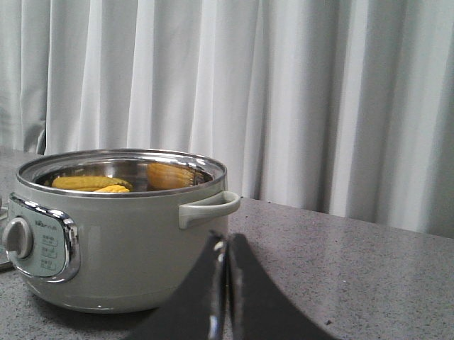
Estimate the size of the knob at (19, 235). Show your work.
True size ≈ 3.3 cm
Endpoints: (10, 251), (28, 223)
Size in the image = √((28 − 10)² + (251 − 223)²) = 33 px
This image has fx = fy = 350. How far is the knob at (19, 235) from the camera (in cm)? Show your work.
Distance from the camera = focal length × true size ÷ size in the image = 350 × 3.3 ÷ 33 = 35.0 cm
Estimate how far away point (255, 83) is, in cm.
75.1
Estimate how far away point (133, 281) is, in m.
0.331
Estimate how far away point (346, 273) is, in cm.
47.0
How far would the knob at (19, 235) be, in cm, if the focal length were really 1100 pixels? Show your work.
Distance from the camera = focal length × true size ÷ size in the image = 1100 × 3.3 ÷ 33 = 110.0 cm
